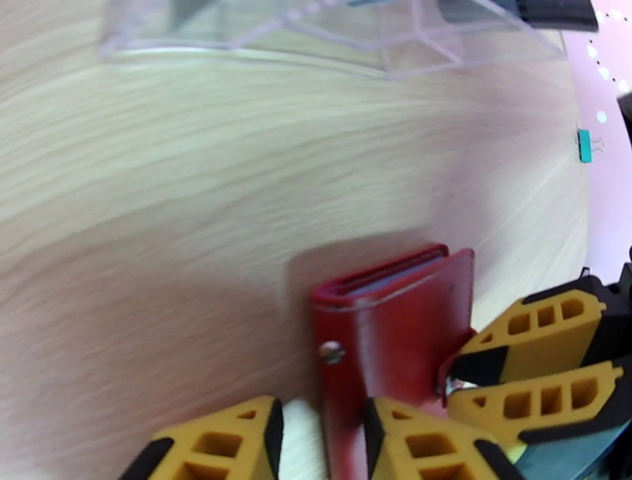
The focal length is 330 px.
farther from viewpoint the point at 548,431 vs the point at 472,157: the point at 472,157
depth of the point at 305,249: 3.7 inches
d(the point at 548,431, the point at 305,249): 3.6 inches
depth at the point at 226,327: 3.3 inches
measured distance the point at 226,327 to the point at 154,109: 2.3 inches
